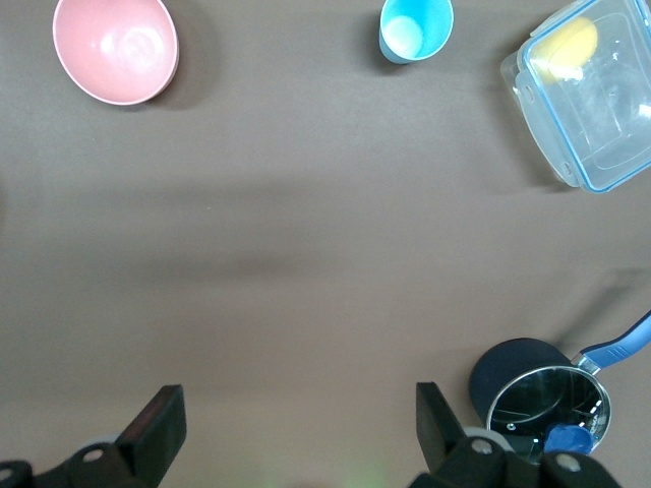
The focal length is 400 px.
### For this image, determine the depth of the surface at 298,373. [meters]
0.605 m

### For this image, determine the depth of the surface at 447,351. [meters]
0.599 m

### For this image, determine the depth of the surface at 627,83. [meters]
0.453 m

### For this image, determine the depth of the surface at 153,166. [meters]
0.525 m

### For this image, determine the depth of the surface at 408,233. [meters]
0.551 m

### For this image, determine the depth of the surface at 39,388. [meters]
0.607 m

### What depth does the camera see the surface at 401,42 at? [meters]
0.476 m

